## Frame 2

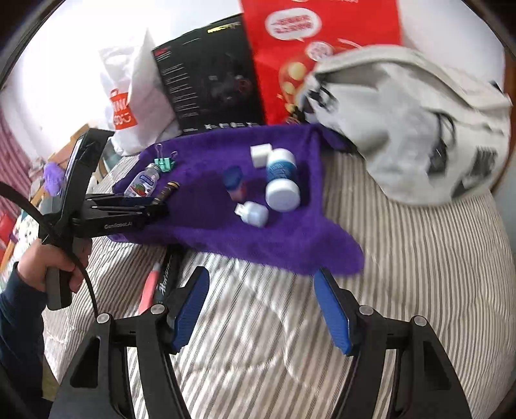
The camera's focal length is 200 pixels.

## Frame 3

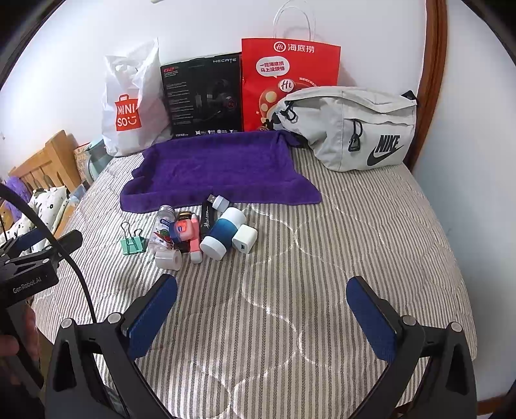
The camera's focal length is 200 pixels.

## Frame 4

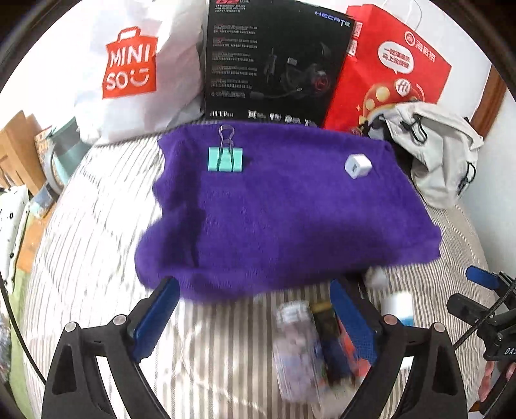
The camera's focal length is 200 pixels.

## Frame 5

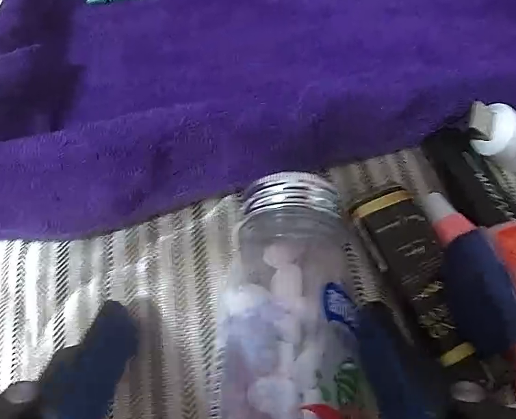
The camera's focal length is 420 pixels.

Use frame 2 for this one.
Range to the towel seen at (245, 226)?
I'd say 22.1 cm.
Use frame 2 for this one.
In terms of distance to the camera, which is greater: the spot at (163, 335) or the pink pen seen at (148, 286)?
The pink pen seen at (148, 286) is deeper.
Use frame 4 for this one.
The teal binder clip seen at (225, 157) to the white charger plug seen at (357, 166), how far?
It's about 18.2 cm.
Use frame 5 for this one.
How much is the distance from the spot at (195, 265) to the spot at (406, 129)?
9.0 cm or so.
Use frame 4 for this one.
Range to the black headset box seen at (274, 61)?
The depth is 21.9 cm.
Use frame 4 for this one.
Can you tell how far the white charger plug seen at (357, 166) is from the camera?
Around 24.7 cm.
